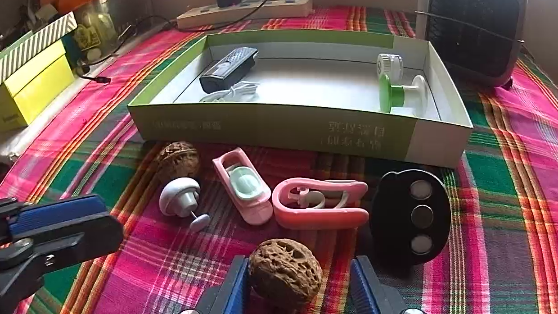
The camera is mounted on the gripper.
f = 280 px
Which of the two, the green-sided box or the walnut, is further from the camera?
the green-sided box
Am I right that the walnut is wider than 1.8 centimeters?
yep
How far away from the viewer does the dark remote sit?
22.1 centimeters
